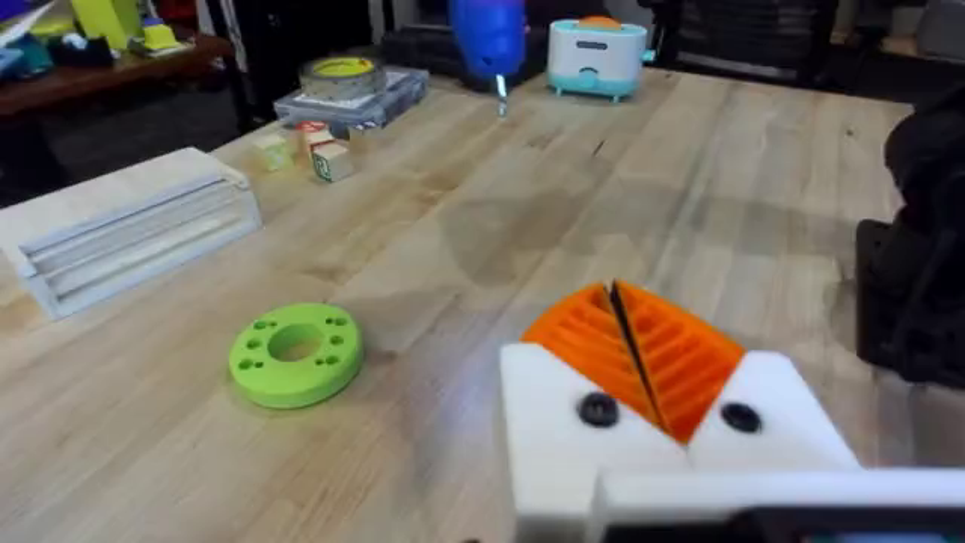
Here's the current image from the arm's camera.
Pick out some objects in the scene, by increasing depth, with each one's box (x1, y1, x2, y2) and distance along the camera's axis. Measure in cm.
- green plastic ring: [229, 303, 362, 409]; 39.3 cm
- white wooden box: [0, 148, 261, 320]; 44.7 cm
- wooden toy block: [311, 142, 354, 183]; 59.2 cm
- wooden toy block: [255, 134, 293, 172]; 62.0 cm
- tape roll: [300, 56, 386, 101]; 69.6 cm
- clear plastic case: [274, 66, 428, 137]; 75.5 cm
- toy toaster: [547, 17, 654, 103]; 75.8 cm
- black office chair: [638, 0, 837, 86]; 153.3 cm

